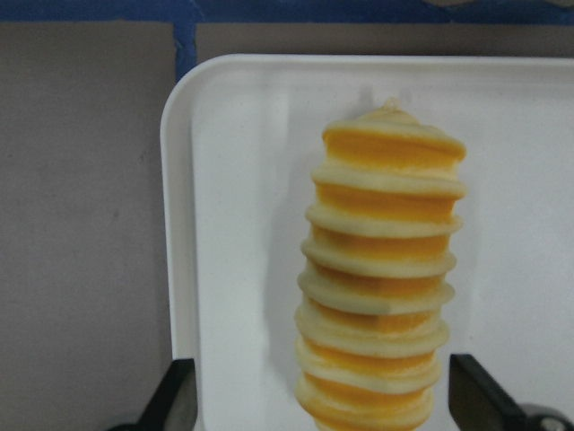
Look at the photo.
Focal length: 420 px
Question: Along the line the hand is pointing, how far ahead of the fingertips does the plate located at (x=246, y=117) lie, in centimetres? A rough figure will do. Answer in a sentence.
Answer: Projected onto the approach axis, the distance from the fingertips to the plate located at (x=246, y=117) comes to 4 cm.

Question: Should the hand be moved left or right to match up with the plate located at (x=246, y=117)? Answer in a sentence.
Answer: In this image, the plate located at (x=246, y=117) sits on the gripper's left.

